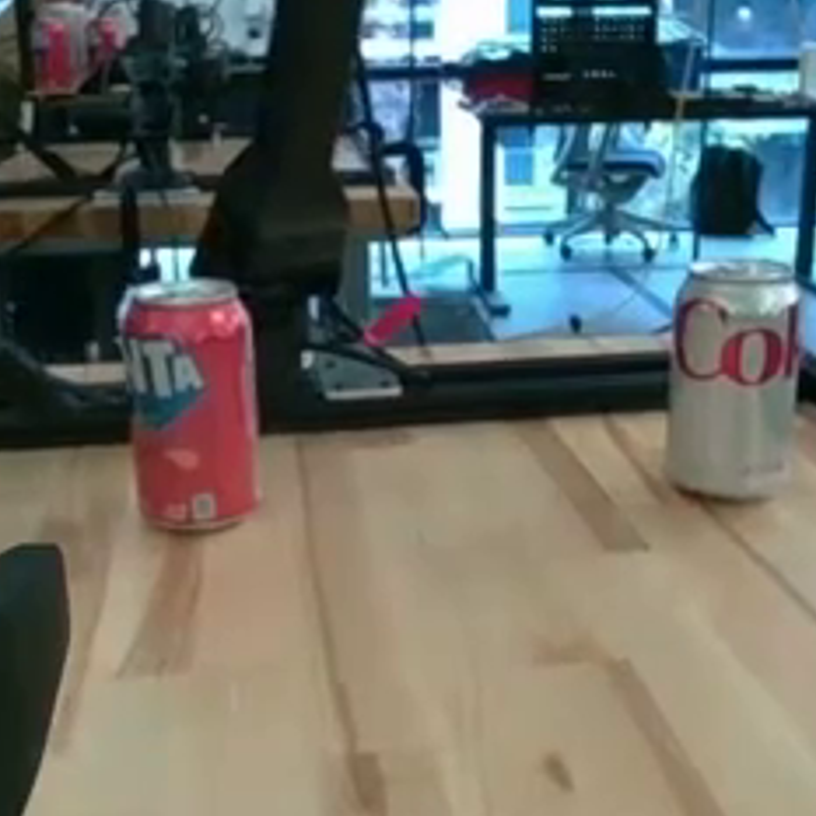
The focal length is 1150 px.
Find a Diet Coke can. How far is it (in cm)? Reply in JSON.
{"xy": [730, 422], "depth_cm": 59.4}
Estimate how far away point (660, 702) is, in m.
0.440
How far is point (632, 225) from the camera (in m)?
3.793
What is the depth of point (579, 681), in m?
0.455
